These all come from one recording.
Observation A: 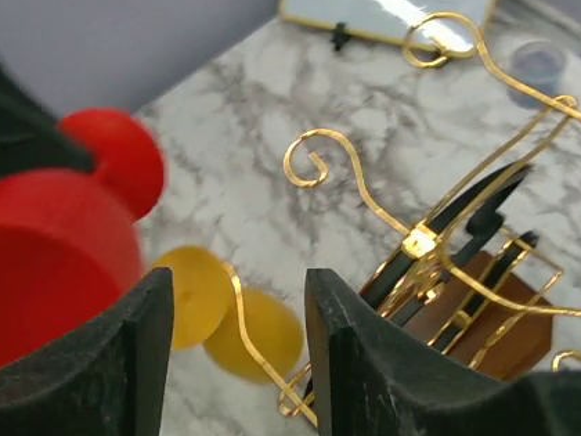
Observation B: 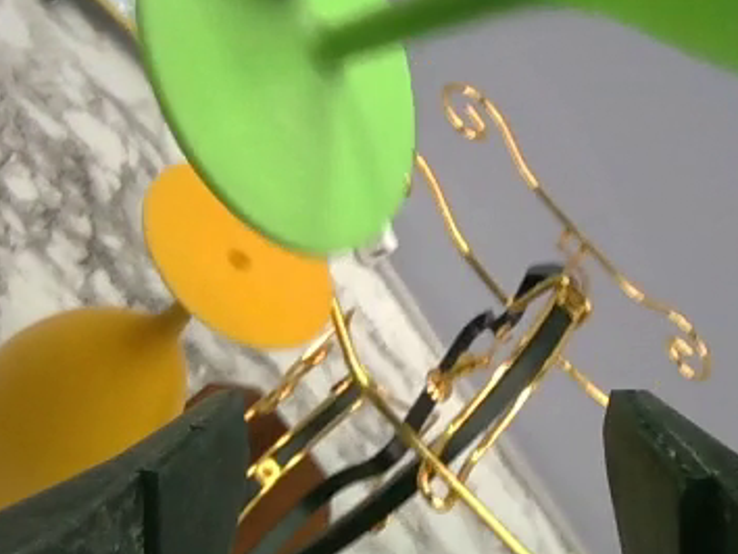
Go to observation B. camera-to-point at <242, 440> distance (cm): 14.6
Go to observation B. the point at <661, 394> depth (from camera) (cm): 81.1
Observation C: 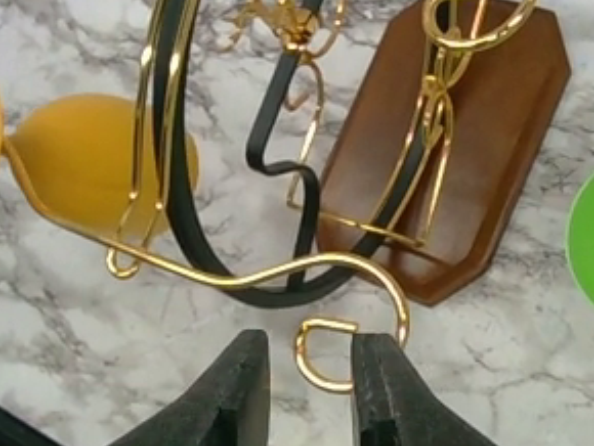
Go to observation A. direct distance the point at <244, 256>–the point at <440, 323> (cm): 24.4
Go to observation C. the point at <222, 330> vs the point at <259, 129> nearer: point at <259, 129>
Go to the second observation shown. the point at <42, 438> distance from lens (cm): 31.3
